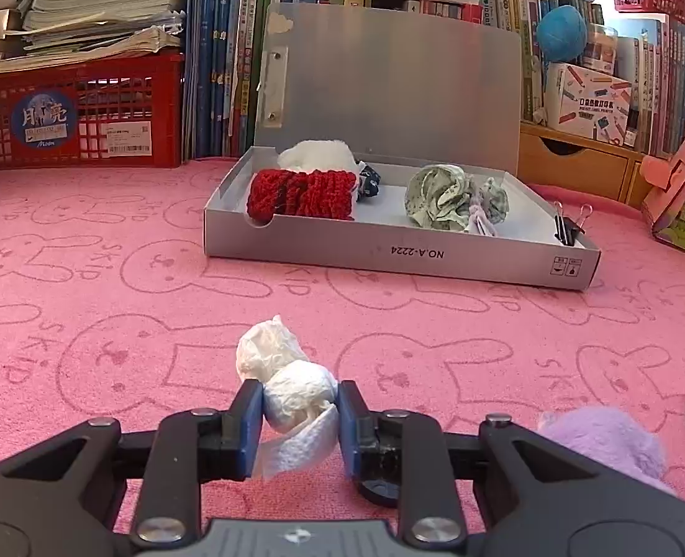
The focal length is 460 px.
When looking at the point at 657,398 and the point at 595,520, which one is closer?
the point at 595,520

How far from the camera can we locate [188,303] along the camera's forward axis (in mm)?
259

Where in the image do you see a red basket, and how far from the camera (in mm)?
(64, 116), 478 mm

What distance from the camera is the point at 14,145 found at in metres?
0.483

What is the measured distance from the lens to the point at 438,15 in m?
0.517

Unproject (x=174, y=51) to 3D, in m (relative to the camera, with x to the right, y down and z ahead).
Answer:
(-0.185, -0.259, 0.460)

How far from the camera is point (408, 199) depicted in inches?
16.77

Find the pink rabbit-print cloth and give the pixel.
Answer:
(53, 296)

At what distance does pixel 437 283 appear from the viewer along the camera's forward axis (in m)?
0.316

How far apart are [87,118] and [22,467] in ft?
1.762

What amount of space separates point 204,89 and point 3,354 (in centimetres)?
40.8

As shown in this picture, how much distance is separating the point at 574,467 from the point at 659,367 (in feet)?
0.805

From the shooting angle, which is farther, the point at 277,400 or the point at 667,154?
the point at 667,154

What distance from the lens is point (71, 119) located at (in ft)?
1.577

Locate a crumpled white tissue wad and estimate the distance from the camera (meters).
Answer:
[277, 352], 0.158 meters

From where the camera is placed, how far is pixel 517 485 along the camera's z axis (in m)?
0.071

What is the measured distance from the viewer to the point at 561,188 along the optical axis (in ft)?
1.876

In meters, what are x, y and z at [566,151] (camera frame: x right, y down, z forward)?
(0.308, -0.171, 0.567)

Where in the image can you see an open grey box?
(399,256)

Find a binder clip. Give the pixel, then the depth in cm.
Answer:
(571,227), 36.0 cm

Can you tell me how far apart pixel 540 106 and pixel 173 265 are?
54.9 centimetres

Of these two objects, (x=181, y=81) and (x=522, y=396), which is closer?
(x=522, y=396)
